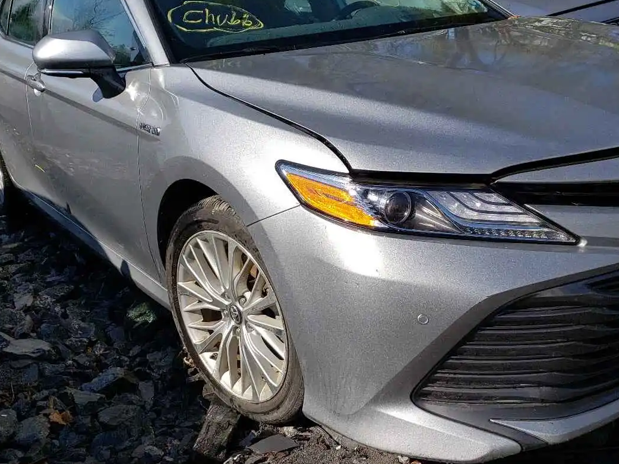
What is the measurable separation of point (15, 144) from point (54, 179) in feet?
2.10

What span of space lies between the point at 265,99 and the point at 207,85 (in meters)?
0.29

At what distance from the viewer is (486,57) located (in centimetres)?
297

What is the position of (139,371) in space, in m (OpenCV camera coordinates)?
(-0.70, 0.57, 3.68)

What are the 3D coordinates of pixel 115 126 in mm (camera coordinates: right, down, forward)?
(-729, -400, 3342)

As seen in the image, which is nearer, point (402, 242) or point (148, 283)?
point (402, 242)

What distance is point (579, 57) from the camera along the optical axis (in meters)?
2.93

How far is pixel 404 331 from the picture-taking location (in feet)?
7.49

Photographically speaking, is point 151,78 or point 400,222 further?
point 151,78

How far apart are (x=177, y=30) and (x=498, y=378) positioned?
1.81m

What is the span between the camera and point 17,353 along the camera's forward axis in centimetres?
388

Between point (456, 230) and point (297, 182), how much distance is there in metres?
0.48

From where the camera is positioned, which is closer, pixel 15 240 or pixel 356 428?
pixel 356 428

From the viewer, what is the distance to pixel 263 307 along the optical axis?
2.78 meters

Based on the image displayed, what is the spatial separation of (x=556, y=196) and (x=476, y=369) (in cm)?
51

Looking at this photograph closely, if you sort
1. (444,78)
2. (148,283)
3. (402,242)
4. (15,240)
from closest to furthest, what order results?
(402,242) → (444,78) → (148,283) → (15,240)

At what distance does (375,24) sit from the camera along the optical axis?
11.6ft

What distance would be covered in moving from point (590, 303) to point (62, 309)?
9.47ft

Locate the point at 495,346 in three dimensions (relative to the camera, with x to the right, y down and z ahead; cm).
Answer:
(49, 30, 227)

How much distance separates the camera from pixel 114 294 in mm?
4420

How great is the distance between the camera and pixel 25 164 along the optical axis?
4671mm

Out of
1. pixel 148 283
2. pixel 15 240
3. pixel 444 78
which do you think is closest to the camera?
pixel 444 78

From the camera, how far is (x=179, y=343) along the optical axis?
381 centimetres
